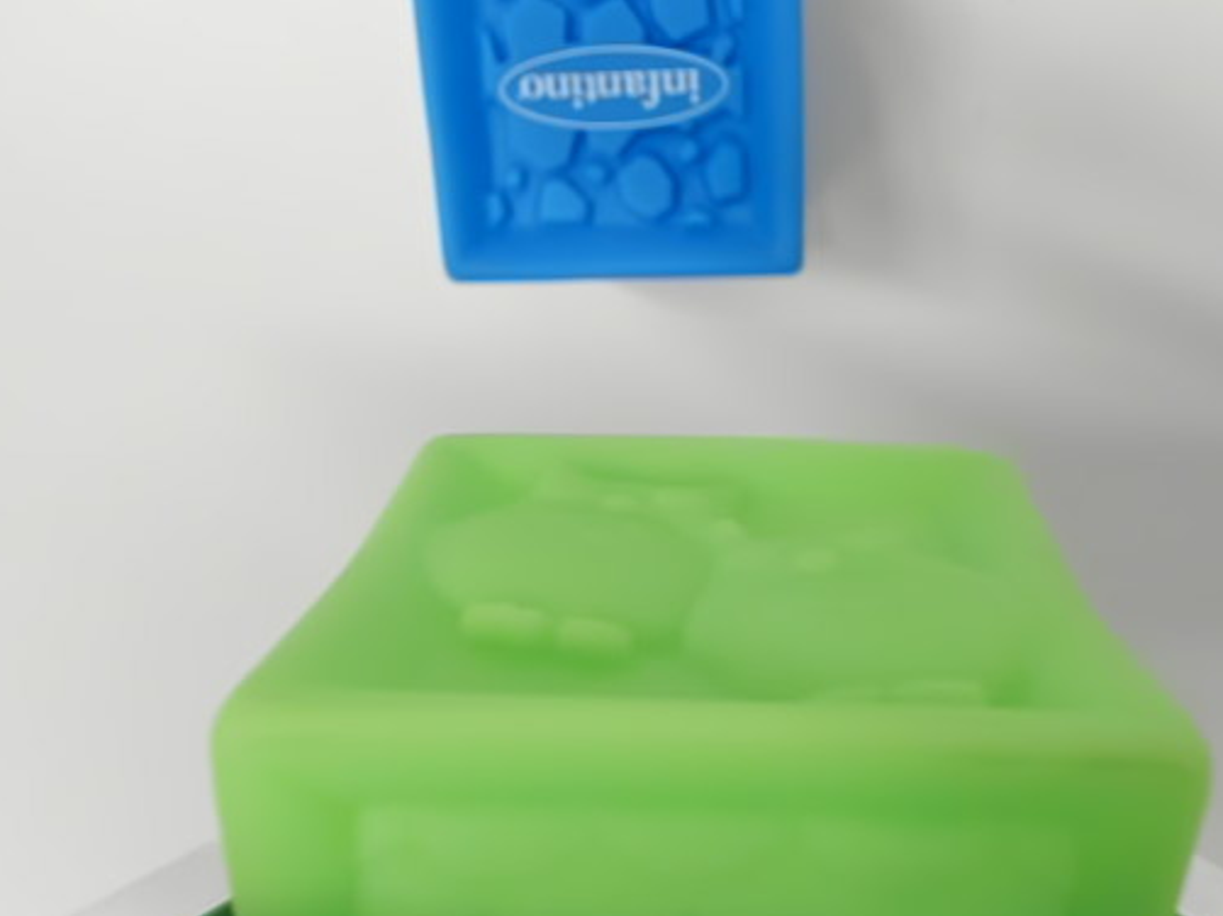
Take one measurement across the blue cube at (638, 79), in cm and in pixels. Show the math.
True size: about 5.4 cm
Opposite edges: (423, 87), (801, 73)
Size in the image = sqrt((801 - 423)^2 + (87 - 73)^2) = 378 px
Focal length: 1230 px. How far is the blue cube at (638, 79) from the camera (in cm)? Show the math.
Distance from the camera = focal length * true size / size in the image = 1230 * 5.4 / 378 = 17.6 cm
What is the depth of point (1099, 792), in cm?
7.1
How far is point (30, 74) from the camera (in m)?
0.23
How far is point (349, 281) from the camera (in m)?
0.23
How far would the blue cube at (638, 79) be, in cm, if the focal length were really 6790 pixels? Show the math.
Distance from the camera = focal length * true size / size in the image = 6790 * 5.4 / 378 = 97.0 cm
